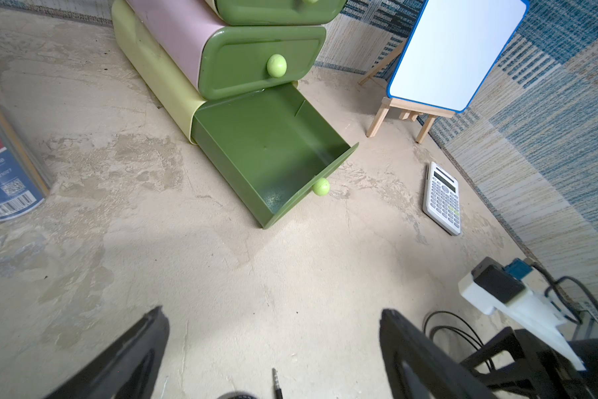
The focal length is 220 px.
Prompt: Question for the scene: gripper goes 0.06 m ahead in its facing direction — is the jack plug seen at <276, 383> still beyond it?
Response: Nope

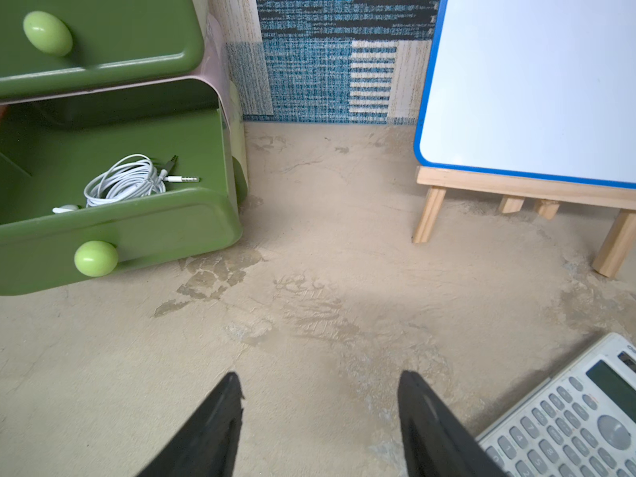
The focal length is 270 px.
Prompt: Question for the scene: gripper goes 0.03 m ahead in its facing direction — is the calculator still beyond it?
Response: Yep

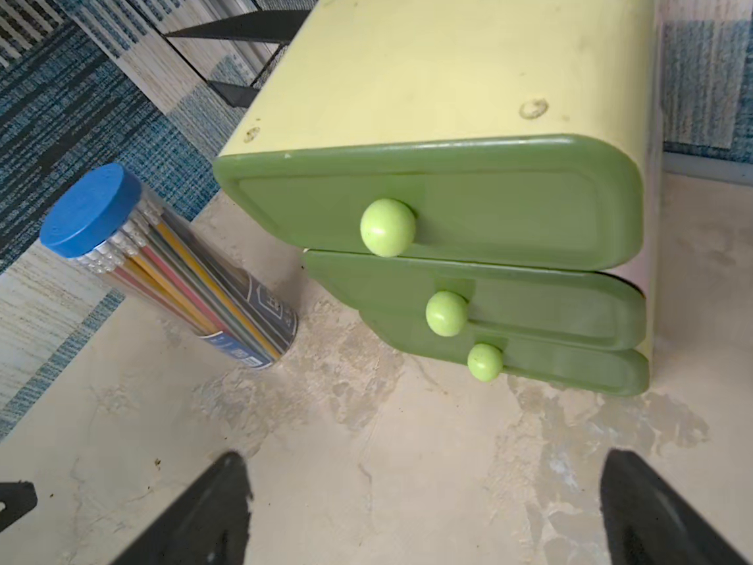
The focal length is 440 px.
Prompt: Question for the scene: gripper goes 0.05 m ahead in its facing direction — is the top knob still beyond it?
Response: Yep

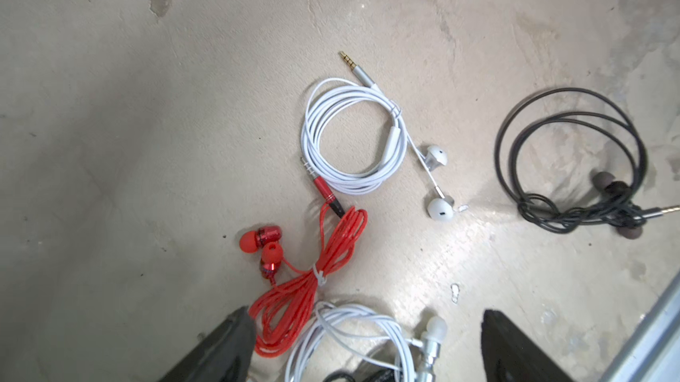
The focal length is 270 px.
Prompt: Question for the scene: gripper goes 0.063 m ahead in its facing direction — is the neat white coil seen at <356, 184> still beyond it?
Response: Yep

